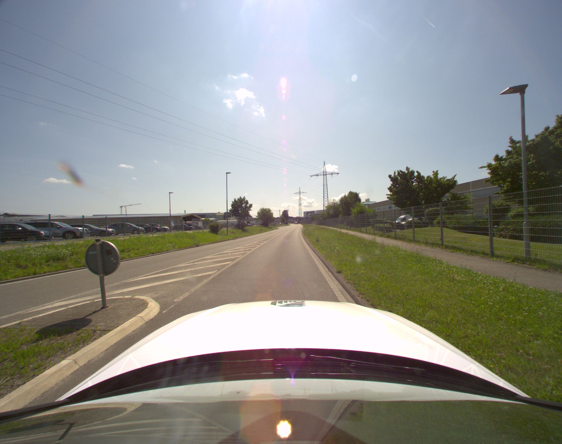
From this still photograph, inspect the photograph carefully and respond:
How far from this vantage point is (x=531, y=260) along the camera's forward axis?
5.84 metres

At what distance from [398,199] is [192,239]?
83.7ft

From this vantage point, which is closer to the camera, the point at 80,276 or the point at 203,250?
the point at 80,276

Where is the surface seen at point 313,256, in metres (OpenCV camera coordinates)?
(1.29, 1.57, 9.47)

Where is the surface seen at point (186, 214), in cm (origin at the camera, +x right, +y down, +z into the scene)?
(-2932, -169, 6236)

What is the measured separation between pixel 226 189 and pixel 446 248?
23.8 metres

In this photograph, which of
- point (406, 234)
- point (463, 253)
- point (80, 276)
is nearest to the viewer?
point (80, 276)

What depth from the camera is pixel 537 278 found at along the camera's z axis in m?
4.76

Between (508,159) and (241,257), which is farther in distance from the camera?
(508,159)

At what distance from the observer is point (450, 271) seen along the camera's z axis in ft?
15.8

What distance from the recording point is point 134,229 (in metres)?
28.0

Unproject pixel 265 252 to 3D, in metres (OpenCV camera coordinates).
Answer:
(-1.03, 1.65, 11.21)

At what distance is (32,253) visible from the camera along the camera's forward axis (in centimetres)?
762

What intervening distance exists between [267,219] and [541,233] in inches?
2299

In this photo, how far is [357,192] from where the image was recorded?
6315 cm

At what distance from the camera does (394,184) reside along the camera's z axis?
29227 mm

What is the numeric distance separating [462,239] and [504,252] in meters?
3.30

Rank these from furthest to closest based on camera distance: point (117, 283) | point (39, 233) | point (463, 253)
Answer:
point (39, 233)
point (463, 253)
point (117, 283)

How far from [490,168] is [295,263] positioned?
1900cm

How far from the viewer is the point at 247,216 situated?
43032 millimetres

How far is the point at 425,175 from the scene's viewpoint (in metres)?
29.7

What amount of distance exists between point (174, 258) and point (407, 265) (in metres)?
9.61
